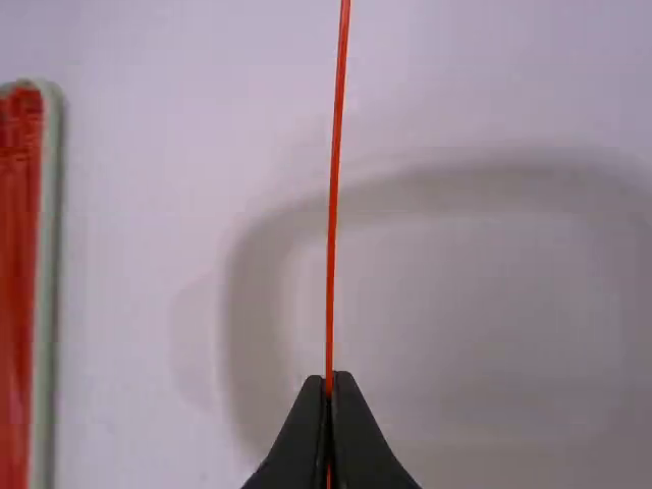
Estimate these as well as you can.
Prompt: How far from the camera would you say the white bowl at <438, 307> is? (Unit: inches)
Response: 7.7 inches

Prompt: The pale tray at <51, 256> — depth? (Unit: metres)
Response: 0.282 metres

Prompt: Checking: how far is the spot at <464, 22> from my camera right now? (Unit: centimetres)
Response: 20.9 centimetres

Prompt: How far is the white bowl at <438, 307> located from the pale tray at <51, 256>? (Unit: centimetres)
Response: 26.6 centimetres

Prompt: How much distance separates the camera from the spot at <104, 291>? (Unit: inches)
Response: 10.6 inches

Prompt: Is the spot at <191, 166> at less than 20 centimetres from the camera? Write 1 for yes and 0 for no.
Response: 0

